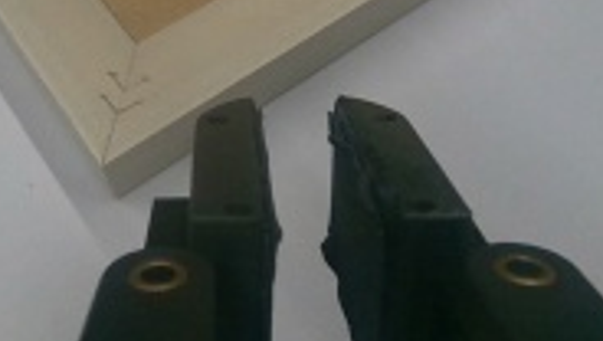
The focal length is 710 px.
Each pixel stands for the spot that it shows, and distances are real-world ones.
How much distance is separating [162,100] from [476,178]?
77 millimetres

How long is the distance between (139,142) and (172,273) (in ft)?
0.27

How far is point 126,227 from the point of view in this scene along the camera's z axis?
0.16m

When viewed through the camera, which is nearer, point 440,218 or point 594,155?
point 440,218

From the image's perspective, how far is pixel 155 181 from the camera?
0.551 feet

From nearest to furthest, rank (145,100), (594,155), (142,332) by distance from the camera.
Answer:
1. (142,332)
2. (145,100)
3. (594,155)

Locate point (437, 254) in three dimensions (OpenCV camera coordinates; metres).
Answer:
(0.014, 0.008, 0.077)

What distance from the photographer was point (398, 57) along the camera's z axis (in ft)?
0.61

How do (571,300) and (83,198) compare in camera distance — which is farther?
(83,198)

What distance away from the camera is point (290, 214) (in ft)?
0.55

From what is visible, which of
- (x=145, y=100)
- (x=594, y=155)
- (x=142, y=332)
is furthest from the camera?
(x=594, y=155)

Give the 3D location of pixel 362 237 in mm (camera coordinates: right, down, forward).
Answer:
(7, 8, 86)

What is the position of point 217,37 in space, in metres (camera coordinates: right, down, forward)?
(-0.020, -0.031, 0.164)

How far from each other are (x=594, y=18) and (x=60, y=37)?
0.14 m

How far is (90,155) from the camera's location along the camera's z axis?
0.15 metres

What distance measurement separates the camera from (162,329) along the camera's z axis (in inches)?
2.52

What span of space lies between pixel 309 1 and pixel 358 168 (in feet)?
0.30

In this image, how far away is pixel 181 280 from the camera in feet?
0.23

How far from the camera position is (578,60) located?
0.19 metres

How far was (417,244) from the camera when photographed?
0.08 meters

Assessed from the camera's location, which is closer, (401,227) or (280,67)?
(401,227)

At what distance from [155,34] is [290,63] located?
33 millimetres

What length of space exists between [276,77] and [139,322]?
112 mm
